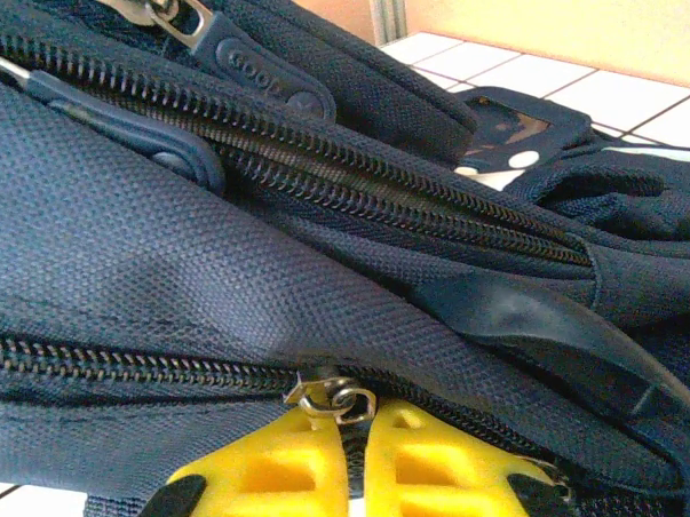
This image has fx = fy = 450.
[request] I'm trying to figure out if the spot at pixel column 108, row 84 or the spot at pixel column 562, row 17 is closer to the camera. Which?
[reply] The spot at pixel column 108, row 84
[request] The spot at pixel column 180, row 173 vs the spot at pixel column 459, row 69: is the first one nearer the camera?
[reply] Yes
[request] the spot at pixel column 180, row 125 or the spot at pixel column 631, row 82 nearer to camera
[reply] The spot at pixel column 180, row 125
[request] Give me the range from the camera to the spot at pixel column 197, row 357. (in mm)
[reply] 74 millimeters
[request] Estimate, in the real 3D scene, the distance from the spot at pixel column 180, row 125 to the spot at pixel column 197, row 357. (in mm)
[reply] 37 millimeters
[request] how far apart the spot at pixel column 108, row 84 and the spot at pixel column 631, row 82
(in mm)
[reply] 507 millimeters
